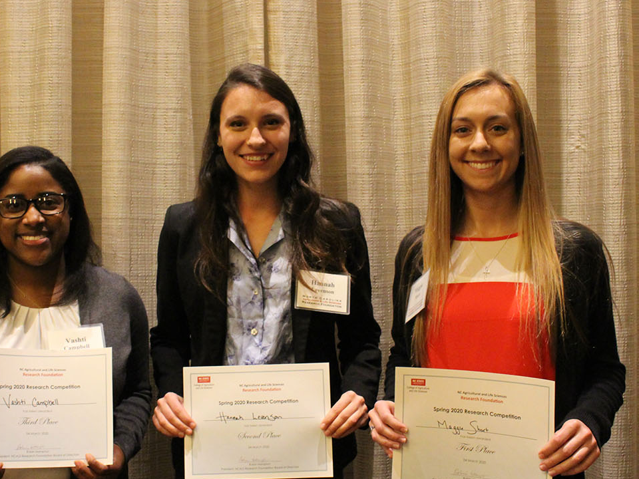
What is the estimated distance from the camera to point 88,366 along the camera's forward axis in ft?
4.34

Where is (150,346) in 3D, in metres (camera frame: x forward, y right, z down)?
(1.64, -0.48, 0.30)

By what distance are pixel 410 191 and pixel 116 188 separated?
0.97 m

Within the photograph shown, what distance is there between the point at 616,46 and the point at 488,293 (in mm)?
1045

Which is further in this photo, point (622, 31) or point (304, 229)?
point (622, 31)

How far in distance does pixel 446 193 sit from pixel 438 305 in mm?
278

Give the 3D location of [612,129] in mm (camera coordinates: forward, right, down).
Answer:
(1937, 919, -347)

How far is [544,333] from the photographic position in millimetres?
1381

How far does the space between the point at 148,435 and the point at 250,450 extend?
25.2 inches

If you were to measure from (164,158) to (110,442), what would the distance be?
946mm

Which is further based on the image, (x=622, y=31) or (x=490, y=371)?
(x=622, y=31)

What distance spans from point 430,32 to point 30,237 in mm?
1397

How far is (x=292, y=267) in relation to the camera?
1.52 m

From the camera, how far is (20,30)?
6.08 ft

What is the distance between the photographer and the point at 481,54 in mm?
2065

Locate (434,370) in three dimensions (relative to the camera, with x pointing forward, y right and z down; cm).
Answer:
(131, 25, 28)

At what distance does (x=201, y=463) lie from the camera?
1.37 meters

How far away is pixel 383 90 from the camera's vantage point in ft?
6.66

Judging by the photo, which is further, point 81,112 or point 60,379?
point 81,112

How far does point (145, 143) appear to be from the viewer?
6.27 feet

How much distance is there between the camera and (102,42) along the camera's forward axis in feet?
6.55
